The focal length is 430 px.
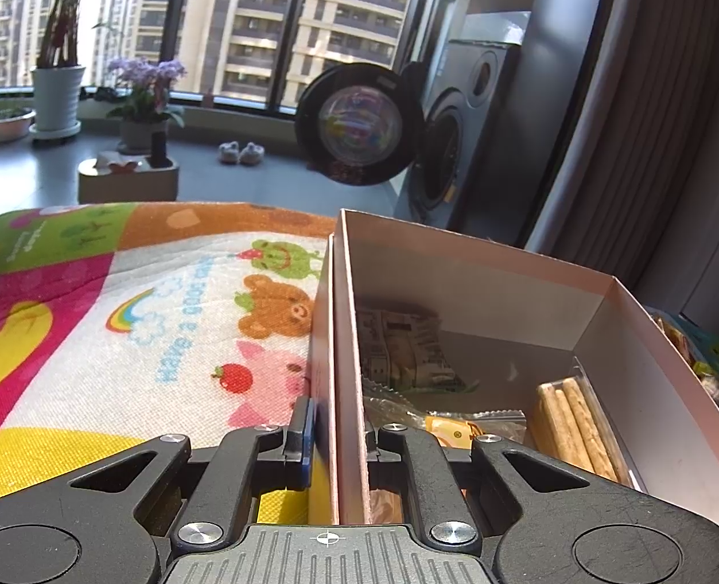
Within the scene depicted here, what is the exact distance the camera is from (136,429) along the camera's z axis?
148mm

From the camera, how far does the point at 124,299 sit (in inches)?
9.64

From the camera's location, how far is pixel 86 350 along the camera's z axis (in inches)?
7.56

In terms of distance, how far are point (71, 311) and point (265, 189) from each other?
1658mm

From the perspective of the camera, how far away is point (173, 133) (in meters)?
2.130

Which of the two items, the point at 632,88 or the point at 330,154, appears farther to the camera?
the point at 330,154

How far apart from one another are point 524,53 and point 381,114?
2.359ft

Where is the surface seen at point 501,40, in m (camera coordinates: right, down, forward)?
(0.450, -0.775, 1.113)

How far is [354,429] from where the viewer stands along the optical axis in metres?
0.104

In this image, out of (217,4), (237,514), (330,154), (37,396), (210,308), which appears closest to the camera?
(237,514)

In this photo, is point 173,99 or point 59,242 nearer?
point 59,242

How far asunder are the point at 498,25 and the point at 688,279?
0.962 meters

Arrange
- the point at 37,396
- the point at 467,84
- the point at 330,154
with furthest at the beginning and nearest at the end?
the point at 330,154 > the point at 467,84 > the point at 37,396

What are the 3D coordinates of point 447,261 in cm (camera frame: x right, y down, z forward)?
(5.1, -1.7, 24.3)

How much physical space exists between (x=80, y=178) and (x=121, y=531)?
0.954 m

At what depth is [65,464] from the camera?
0.126 metres

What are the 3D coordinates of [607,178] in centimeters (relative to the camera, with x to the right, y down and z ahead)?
(49.1, -22.5, 72.4)

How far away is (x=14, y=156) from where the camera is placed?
156.0 centimetres

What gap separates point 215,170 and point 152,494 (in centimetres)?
201.4

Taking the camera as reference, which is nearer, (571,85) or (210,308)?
(210,308)

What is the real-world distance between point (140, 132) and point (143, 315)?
6.648 ft

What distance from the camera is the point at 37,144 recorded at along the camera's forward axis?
1.714 m

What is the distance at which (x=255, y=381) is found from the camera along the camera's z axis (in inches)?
7.47
